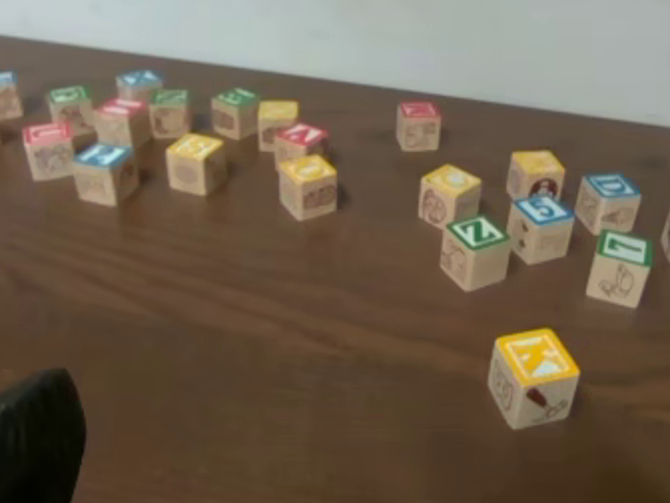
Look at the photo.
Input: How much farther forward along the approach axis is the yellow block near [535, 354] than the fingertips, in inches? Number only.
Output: 6.7
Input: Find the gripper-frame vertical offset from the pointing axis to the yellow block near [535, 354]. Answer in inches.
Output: down by 5.0
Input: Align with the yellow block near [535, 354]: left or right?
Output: right
